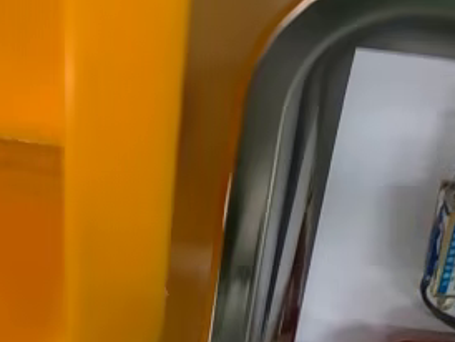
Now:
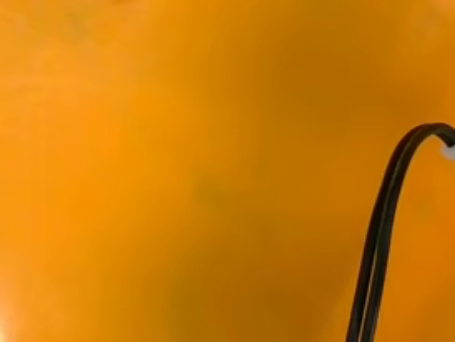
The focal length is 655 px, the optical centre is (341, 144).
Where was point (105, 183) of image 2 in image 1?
out of view
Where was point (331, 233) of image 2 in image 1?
out of view
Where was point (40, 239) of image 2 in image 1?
out of view
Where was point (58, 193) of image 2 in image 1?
out of view
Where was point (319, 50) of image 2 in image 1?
out of view
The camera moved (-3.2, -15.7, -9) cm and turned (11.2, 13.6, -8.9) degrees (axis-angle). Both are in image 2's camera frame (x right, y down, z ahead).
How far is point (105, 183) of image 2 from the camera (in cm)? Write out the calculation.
Same point in image 1: out of view, so can't triangulate
Depth by eye ≈ 18.3 cm
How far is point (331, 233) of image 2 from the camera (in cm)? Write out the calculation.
Same point in image 1: out of view, so can't triangulate
Depth by eye ≈ 20.5 cm
